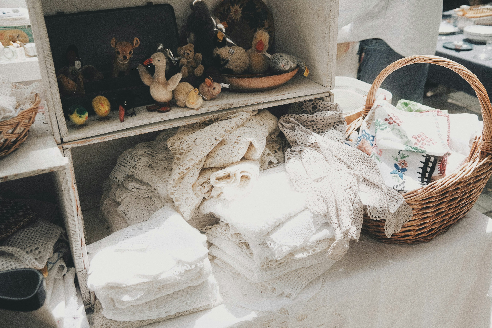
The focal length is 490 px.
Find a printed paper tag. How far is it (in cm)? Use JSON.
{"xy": [135, 239], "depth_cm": 98.1}
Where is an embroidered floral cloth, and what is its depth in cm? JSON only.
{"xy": [406, 144], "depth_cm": 115.1}
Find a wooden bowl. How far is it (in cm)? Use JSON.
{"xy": [251, 80], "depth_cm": 108.0}
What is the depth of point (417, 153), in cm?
113.4
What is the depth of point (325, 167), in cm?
105.0
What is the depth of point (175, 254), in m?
0.935
